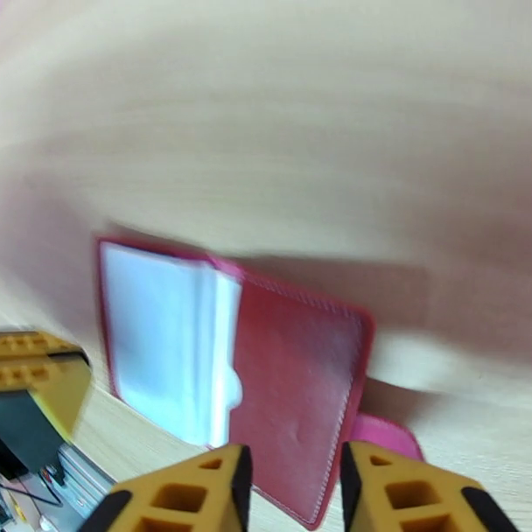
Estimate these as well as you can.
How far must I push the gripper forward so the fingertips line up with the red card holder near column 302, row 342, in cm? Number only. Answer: 4.7
